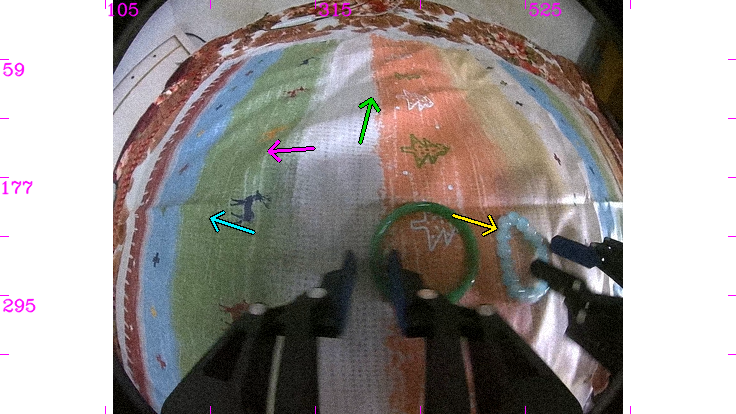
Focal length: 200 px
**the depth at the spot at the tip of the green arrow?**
0.185 m

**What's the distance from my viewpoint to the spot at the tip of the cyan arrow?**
0.123 m

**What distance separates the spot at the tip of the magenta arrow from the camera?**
0.148 m

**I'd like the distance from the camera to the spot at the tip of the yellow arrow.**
0.128 m

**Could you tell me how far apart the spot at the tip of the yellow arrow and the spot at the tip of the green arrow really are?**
0.171 m

